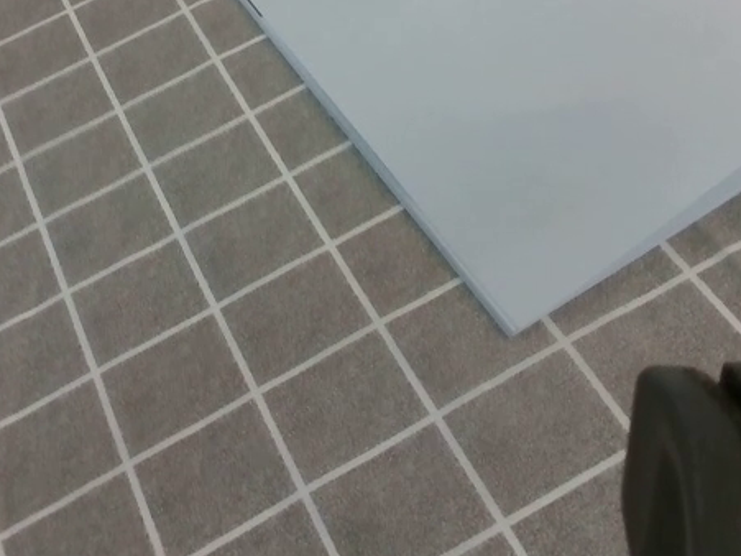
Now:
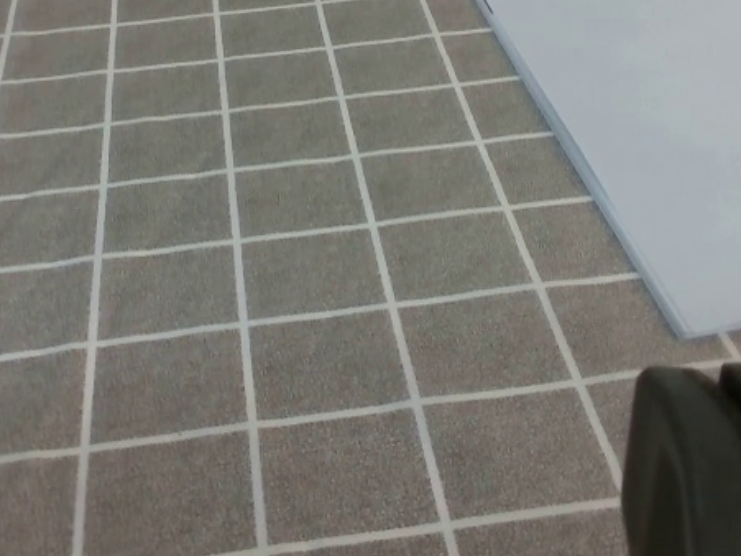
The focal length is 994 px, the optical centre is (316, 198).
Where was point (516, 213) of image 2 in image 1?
[340, 247]
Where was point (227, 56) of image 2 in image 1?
[22, 154]
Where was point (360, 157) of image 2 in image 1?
[183, 232]
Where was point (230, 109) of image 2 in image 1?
[44, 219]
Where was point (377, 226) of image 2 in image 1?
[219, 307]
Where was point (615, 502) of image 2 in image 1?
[493, 530]
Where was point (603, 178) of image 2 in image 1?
[406, 181]
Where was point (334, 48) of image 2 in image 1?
[123, 108]
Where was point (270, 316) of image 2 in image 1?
[148, 447]
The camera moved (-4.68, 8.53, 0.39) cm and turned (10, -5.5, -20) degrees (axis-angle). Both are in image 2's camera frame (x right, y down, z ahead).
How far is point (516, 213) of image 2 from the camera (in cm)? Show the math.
In image 1: (340, 247)
Lens distortion: small
With the camera's turn undone = (340, 247) rotated by (-10, 5.5, 20) degrees = (387, 444)
Parallax in y = 444 - 213 = 231 px
Pixels from centre = 444 - 198 = 246 px
Depth = (focal length * move down - pixels from centre * move ahead) / parallax = (994 * 8.53 - 246 * 0.39) / 231 = (8478.82 - 95.94) / 231 = 8382.88 / 231 = 36.3 cm
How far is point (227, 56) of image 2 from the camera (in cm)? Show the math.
In image 1: (22, 154)
Lens distortion: small
With the camera's turn undone = (22, 154) rotated by (-10, 5.5, 20) degrees = (124, 244)
Parallax in y = 244 - 56 = 188 px
Pixels from centre = 244 - 198 = 46 px
Depth = (focal length * move down - pixels from centre * move ahead) / parallax = (994 * 8.53 - 46 * 0.39) / 188 = (8478.82 - 17.94) / 188 = 8460.88 / 188 = 45.0 cm
